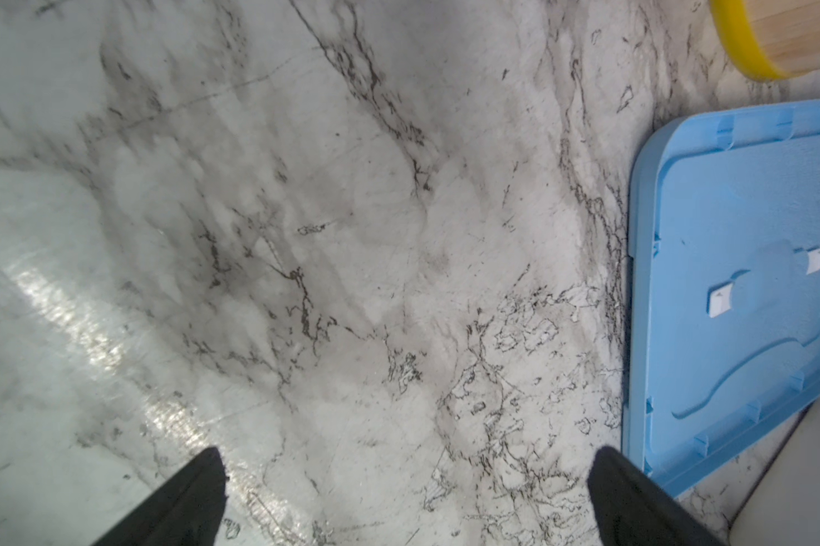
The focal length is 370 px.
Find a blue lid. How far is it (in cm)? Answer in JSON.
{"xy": [759, 187], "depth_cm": 27.0}
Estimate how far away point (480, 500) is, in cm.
21.1
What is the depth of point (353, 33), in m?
0.144
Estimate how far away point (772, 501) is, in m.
0.343
